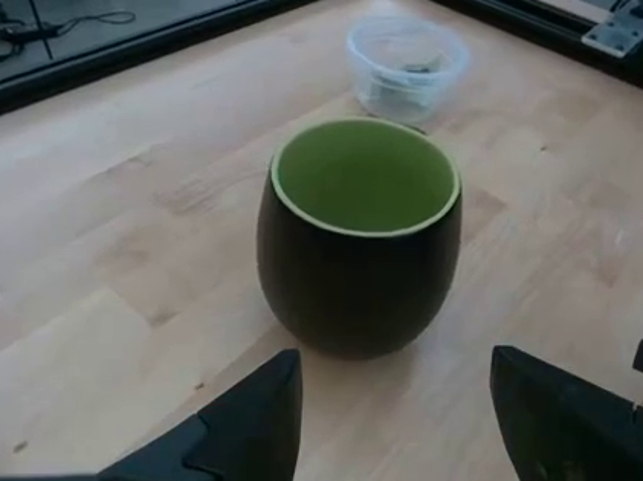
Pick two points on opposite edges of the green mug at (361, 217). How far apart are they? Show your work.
Real size ~ 12.0 cm
Edge pixels: (334, 355), (381, 121)
Size in the image = sqrt((381 - 334)**2 + (355 - 121)**2) = 239 px
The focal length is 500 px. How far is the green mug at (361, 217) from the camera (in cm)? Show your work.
Depth = focal length * real size / size in the image = 500 * 12.0 / 239 = 25.1 cm
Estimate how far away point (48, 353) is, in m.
0.264
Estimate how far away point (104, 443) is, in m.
0.237
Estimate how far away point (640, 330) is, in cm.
31.3
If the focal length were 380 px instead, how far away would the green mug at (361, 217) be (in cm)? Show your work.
Depth = focal length * real size / size in the image = 380 * 12.0 / 239 = 19.1 cm
